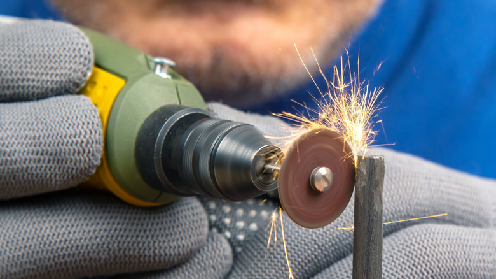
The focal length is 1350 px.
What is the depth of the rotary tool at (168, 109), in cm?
34.7
